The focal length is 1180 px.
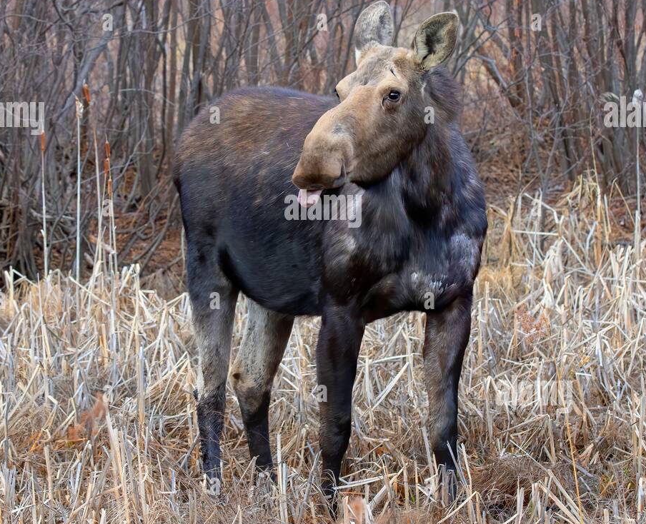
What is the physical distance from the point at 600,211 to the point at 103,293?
355 cm

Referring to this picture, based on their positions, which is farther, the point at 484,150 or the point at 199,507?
the point at 484,150

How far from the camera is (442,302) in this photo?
198 inches

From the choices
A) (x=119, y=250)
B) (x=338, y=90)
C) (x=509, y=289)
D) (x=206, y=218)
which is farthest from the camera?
(x=119, y=250)

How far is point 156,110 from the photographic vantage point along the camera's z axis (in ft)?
32.9

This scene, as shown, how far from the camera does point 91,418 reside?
410 cm

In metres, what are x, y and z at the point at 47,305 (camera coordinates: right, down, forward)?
(-1.73, 0.27, 7.44)

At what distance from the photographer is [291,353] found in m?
6.83

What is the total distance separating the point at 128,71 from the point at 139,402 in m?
5.70

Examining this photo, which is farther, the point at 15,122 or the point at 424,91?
the point at 15,122

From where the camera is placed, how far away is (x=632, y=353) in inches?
256

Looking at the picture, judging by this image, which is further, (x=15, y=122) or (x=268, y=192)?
(x=15, y=122)

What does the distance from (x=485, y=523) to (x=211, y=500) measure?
1163 mm

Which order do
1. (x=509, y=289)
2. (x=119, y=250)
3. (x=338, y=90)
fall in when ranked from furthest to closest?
1. (x=119, y=250)
2. (x=509, y=289)
3. (x=338, y=90)

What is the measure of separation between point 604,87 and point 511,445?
16.0ft

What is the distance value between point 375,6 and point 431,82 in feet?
1.42

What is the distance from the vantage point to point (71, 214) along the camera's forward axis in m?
9.26

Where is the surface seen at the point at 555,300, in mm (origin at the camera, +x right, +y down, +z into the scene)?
(1454, 239, 7396)

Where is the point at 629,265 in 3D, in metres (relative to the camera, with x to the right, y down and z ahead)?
(2.01, 0.02, 7.74)

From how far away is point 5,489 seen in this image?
4708 millimetres

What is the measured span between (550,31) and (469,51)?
75 cm

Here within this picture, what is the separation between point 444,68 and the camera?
511cm

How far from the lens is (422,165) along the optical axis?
4.97 m
